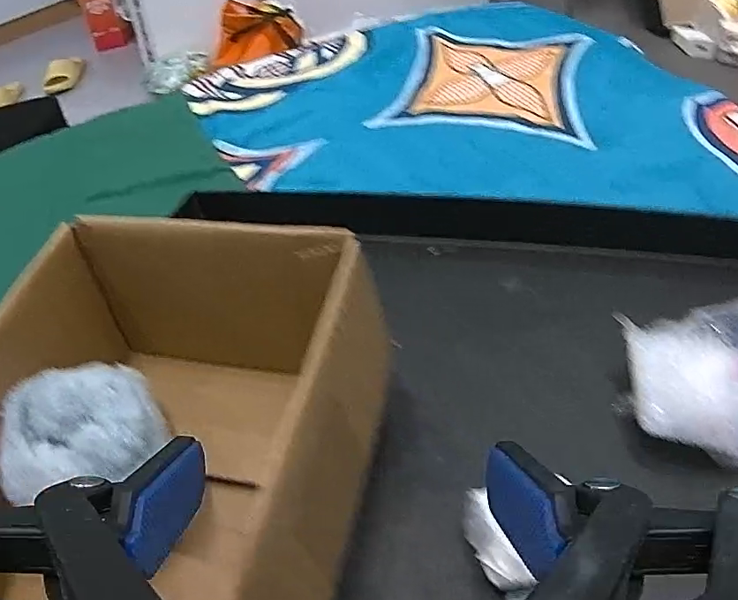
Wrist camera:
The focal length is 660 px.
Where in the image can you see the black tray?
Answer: (546, 329)
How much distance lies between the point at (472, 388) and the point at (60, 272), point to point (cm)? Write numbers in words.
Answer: Twenty-one centimetres.
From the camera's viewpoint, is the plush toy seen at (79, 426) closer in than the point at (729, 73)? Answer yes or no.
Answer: Yes.
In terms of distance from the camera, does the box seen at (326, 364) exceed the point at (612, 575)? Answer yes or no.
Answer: Yes.
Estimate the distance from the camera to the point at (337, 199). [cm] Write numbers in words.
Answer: Forty-one centimetres.
